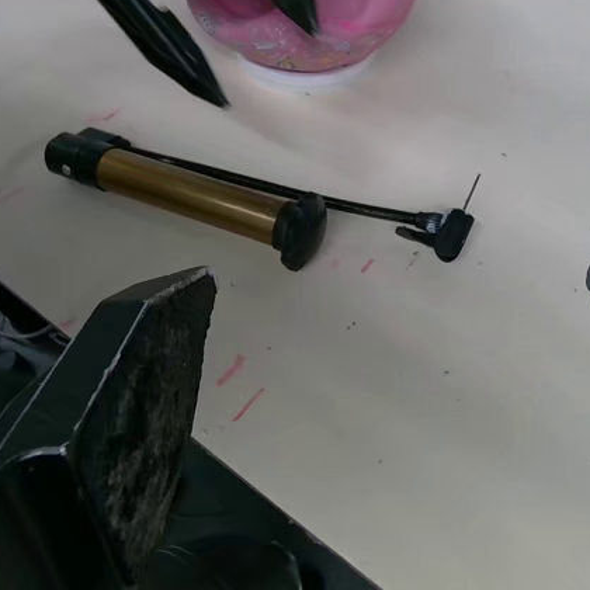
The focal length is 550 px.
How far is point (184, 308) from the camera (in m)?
0.088
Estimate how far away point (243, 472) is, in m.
0.254
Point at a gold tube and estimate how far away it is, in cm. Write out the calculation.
Pixel: (235, 210)
Opposite edges: (181, 214), (194, 174)
Size in the image = sqrt((194 - 181)^2 + (214 - 174)^2) = 42 px
Real size: about 2.5 cm
Depth = focal length * real size / size in the image = 550 * 2.5 / 42 = 32.7 cm
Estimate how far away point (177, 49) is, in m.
0.265
